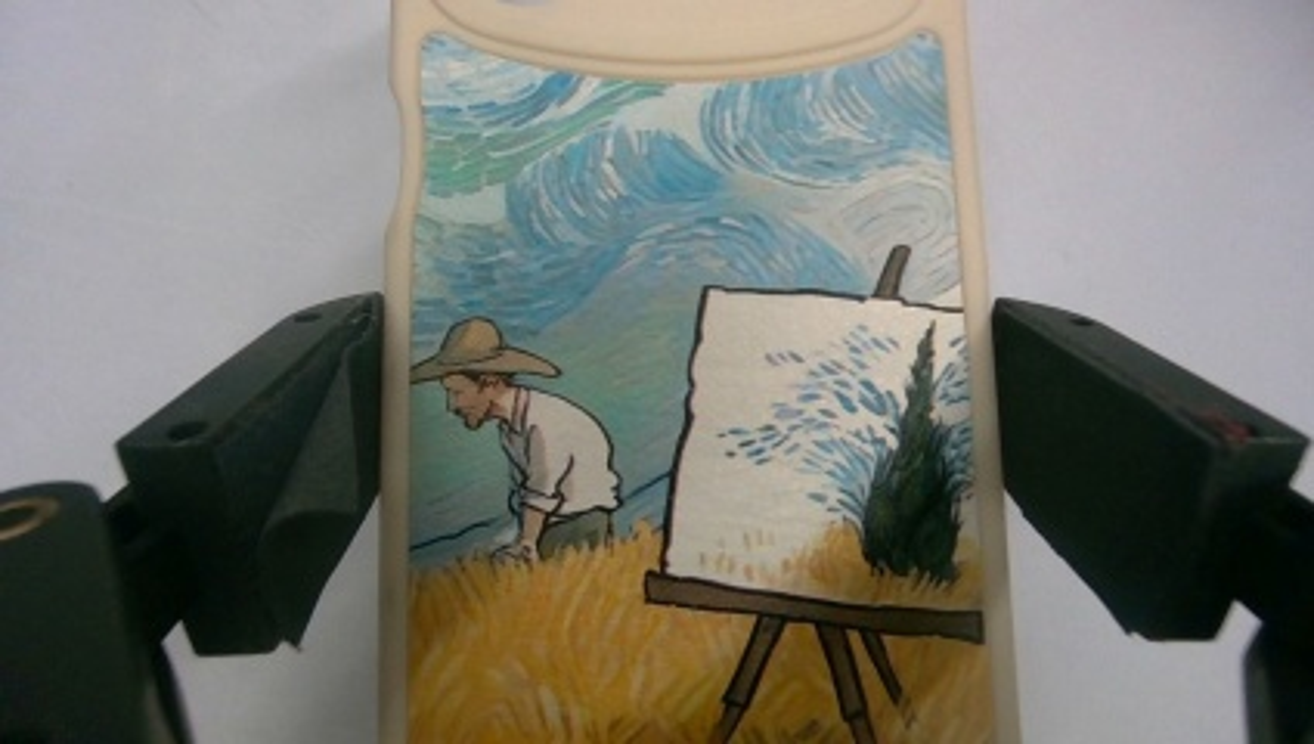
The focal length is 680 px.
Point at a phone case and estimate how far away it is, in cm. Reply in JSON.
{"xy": [695, 497], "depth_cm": 7.8}
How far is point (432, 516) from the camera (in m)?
0.076
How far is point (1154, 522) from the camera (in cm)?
6.6
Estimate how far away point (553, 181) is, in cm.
8.2
